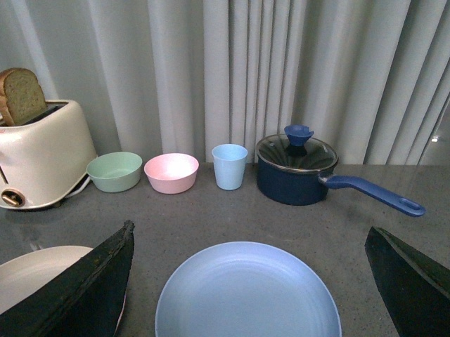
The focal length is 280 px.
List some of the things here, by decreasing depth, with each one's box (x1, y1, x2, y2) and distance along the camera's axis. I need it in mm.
1. green bowl: [86, 152, 143, 192], 655 mm
2. pink bowl: [144, 153, 199, 194], 648 mm
3. light blue cup: [212, 144, 248, 190], 564 mm
4. dark blue saucepan: [257, 125, 425, 217], 523 mm
5. bread slice: [0, 68, 46, 126], 520 mm
6. cream toaster: [0, 100, 97, 210], 498 mm
7. light blue plate: [155, 242, 342, 337], 391 mm
8. beige plate: [0, 246, 92, 314], 390 mm

